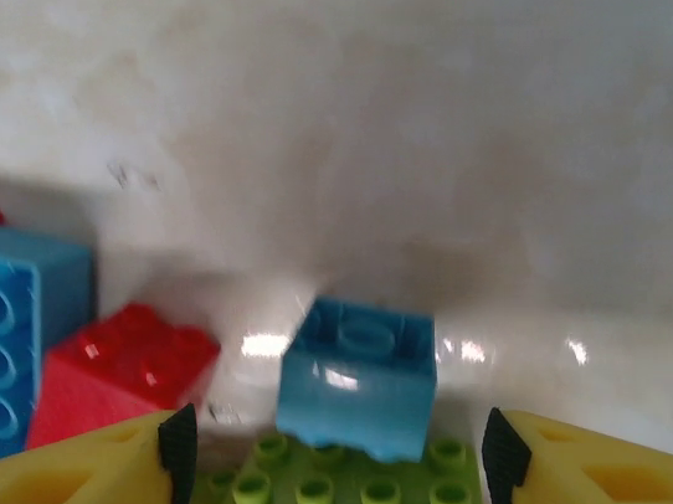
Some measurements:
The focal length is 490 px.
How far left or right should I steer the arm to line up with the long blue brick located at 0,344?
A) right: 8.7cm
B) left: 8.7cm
B
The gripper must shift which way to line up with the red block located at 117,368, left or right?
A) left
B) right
A
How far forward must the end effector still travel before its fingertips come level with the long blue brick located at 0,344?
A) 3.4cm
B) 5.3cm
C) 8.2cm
A
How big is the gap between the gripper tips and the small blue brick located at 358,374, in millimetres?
13mm
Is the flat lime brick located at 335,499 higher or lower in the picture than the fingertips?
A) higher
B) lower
B
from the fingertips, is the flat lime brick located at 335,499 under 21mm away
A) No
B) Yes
A
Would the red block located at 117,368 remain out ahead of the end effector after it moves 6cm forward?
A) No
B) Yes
A
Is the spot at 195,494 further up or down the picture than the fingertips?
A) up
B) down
B
